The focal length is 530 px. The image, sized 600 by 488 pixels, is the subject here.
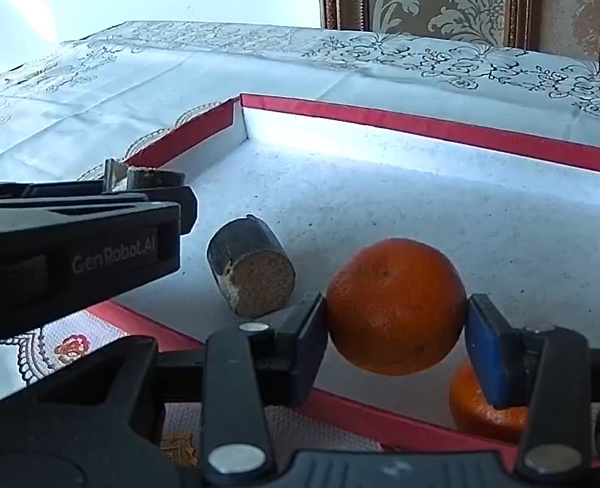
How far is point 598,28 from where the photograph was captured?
1005mm

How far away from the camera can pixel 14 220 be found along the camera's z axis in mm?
99

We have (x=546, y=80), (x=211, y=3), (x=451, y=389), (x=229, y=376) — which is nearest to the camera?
(x=229, y=376)

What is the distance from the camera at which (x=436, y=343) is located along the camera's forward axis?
0.132m

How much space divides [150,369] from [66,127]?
426 millimetres

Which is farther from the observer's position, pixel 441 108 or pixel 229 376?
pixel 441 108

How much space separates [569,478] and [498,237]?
0.734 ft

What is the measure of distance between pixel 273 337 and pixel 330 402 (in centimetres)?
7.2

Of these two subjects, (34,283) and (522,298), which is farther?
(522,298)

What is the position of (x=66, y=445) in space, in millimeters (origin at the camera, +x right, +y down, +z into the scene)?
(-31, 26, 62)

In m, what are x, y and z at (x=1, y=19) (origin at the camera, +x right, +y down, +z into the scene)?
(-0.578, -0.386, 0.833)

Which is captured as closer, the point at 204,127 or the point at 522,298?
the point at 522,298

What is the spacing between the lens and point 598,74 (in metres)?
0.449

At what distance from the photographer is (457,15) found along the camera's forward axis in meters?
0.900

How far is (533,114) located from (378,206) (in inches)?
6.92

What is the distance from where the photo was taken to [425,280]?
13.5 cm

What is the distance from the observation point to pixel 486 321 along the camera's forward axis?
115 millimetres

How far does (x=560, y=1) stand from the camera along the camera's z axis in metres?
0.958

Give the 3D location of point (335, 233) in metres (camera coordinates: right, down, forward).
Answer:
(0.019, -0.006, 0.286)

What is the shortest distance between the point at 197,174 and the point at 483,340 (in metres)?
0.267

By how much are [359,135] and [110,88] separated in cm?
31.7

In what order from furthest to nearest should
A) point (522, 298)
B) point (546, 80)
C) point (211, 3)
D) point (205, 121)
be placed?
point (211, 3), point (546, 80), point (205, 121), point (522, 298)

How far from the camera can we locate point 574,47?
1023 millimetres
